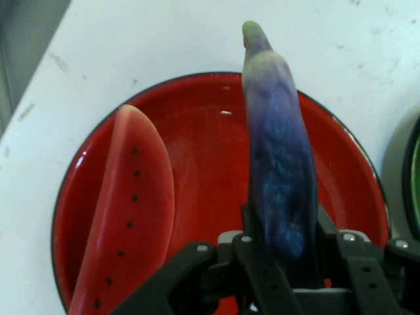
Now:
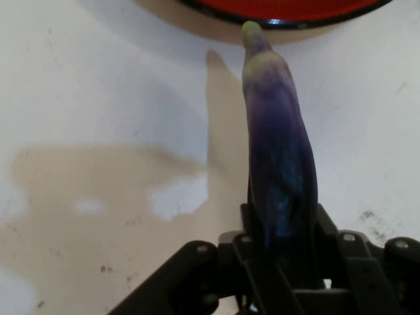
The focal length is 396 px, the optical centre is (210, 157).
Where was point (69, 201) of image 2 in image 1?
out of view
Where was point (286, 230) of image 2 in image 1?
moved
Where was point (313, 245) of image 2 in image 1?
moved
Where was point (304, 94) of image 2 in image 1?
out of view
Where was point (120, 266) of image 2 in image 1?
out of view
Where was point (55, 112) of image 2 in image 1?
out of view
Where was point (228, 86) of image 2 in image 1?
out of view
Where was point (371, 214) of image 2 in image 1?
out of view
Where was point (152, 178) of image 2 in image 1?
out of view
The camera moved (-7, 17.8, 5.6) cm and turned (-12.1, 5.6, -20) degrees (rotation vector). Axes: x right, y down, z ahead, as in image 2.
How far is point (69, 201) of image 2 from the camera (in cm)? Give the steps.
Match in image 1: out of view, so can't triangulate
Depth by eye ≈ 23.6 cm
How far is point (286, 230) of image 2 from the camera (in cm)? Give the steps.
Match in image 1: it moved, so can't triangulate
Depth by eye ≈ 14.9 cm
